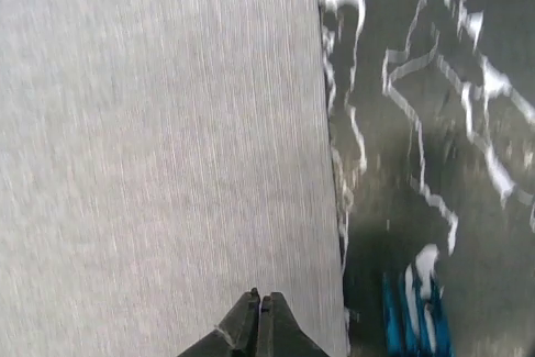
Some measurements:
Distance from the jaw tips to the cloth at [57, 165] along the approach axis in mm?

82 millimeters

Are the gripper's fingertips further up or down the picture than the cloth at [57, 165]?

down

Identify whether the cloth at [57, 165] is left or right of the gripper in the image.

left

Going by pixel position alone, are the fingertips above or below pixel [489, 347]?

above

